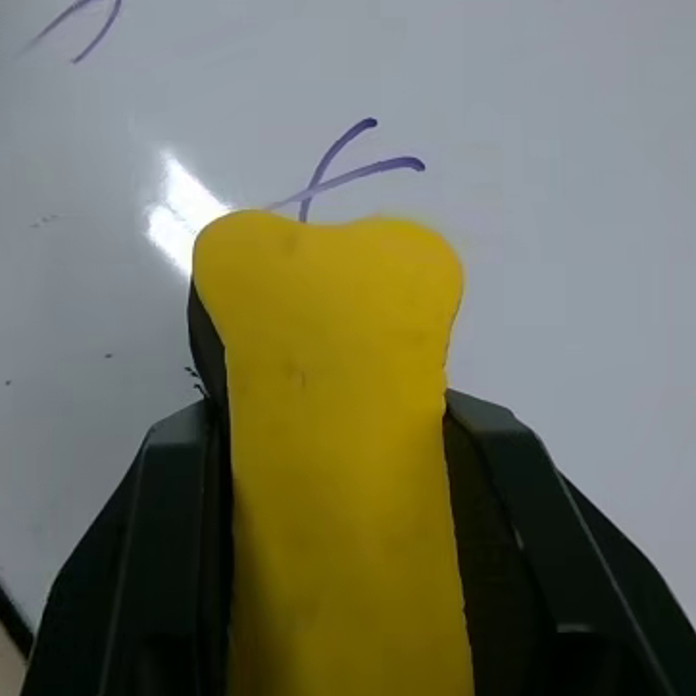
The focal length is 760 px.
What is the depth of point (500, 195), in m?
0.16
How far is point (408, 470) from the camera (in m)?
0.09
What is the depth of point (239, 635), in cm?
7.9
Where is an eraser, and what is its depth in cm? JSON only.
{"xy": [339, 472], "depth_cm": 8.3}
